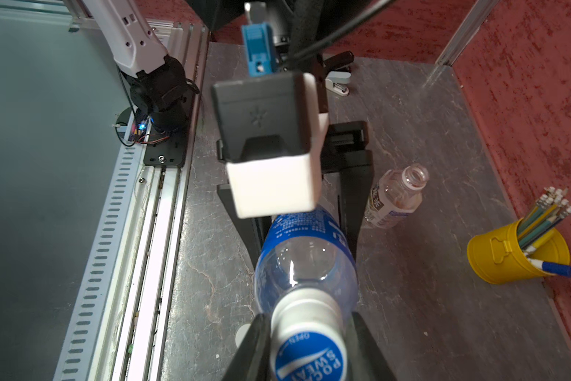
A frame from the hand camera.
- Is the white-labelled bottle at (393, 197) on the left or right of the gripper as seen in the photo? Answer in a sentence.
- Relative to my fingers, the white-labelled bottle at (393, 197) is on my right.
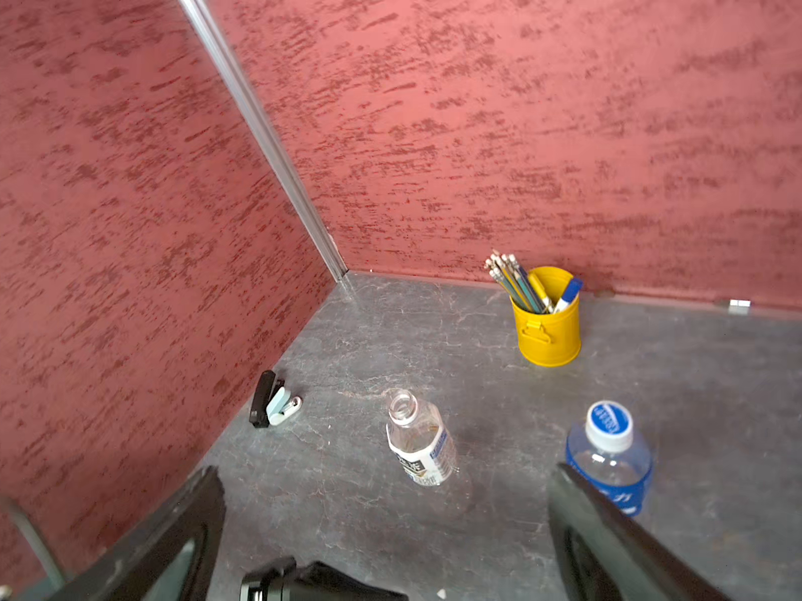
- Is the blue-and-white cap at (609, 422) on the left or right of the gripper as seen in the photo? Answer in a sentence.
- Relative to my fingers, the blue-and-white cap at (609, 422) is on my right.
